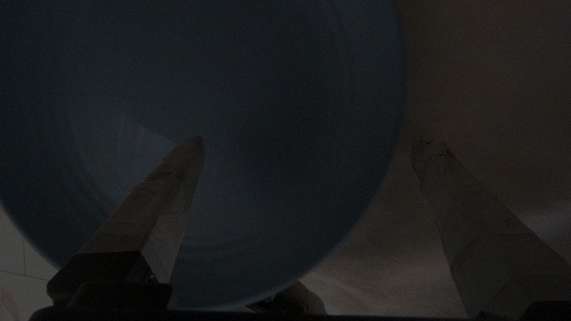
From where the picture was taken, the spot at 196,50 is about 13.7 centimetres away.
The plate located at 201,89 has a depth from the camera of 14.2 centimetres.
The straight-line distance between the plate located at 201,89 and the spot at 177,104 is 1.5 centimetres.
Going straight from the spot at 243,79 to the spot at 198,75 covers 2.3 centimetres.
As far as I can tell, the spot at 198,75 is 14.0 centimetres from the camera.
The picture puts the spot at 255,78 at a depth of 13.3 centimetres.
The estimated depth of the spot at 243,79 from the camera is 13.5 centimetres.
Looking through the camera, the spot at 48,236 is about 12.9 centimetres away.
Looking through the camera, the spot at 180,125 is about 14.9 centimetres away.
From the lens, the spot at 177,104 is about 14.5 centimetres away.
